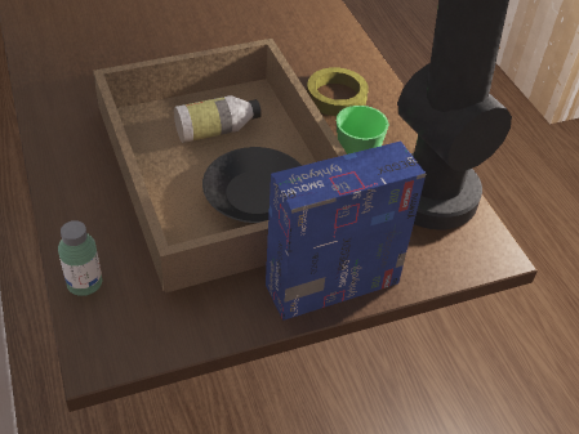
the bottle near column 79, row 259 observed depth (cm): 95.7
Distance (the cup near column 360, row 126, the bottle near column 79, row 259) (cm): 47.4
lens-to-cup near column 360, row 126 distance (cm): 118.8
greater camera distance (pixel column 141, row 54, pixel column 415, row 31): pixel column 415, row 31
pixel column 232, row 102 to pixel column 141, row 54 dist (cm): 26.8
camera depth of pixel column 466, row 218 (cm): 111.5
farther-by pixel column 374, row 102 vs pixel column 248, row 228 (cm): 31.0
